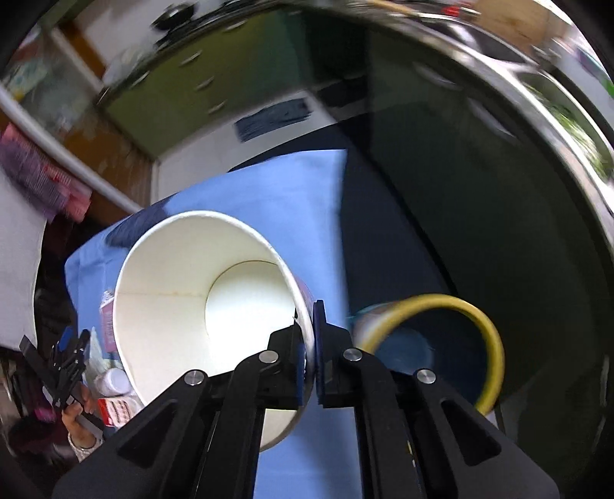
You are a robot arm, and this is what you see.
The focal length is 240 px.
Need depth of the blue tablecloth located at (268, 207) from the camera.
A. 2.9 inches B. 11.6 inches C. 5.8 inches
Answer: B
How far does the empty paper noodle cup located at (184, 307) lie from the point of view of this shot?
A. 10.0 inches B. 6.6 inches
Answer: B
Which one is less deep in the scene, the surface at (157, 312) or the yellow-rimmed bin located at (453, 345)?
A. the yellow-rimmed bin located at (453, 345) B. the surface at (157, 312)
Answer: B
